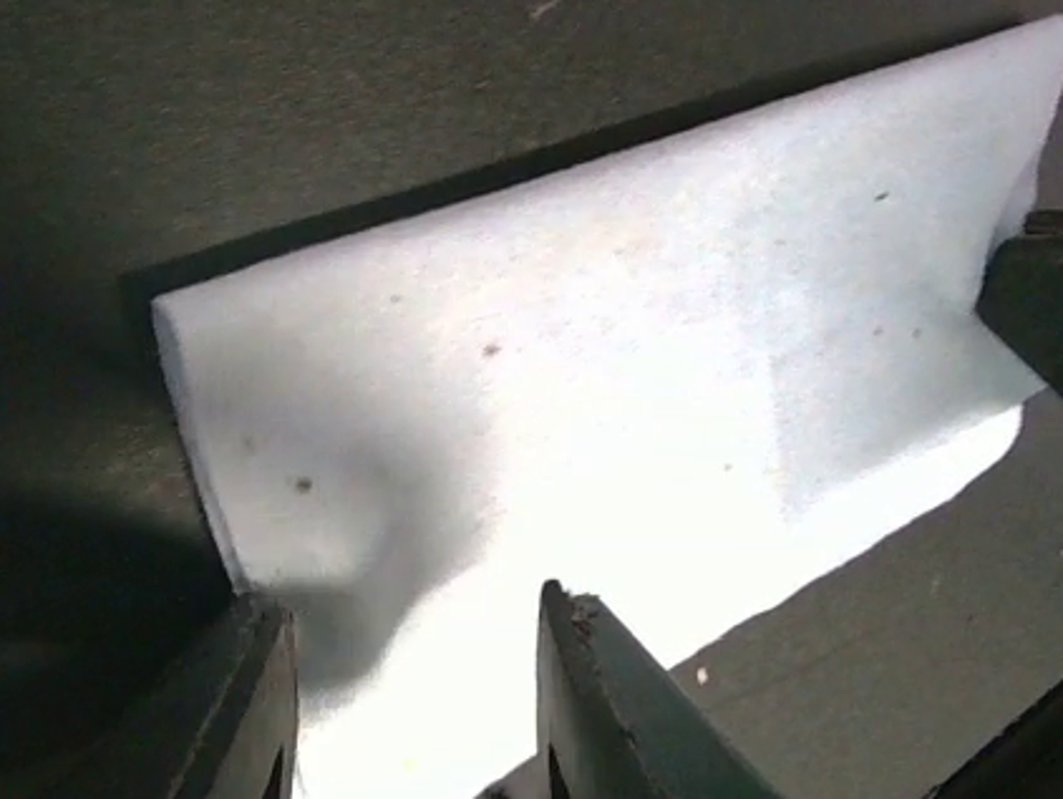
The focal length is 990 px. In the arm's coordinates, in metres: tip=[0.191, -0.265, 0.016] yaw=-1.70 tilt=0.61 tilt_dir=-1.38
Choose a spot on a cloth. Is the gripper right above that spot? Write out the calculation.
Cloth: pixel (658, 376)
Where the gripper would land: (372, 602)
Error right in the image ≈ 0.039 m
Error up in the image ≈ 0.018 m
Image right, in the arm's axes = (cos(yaw), sin(yaw)) = (cos(-1.70), sin(-1.70)) = (-0.129, -0.992)
Image up, in the arm's axes = (-sin(yaw), cos(yaw)) = (0.992, -0.129)
Move = error right * image right + error up * image up = 0.039 * (-0.129, -0.992) + 0.018 * (0.992, -0.129) = (0.013, -0.041) m
Target = tip + move = (0.191, -0.265) + (0.013, -0.041) = (0.204, -0.306) m
Distance to move = sqrt(0.013^2 + (-0.041)^2) = 0.043 m
Lined up (within 0.02 m)? 0.043 >= 0.02, so no
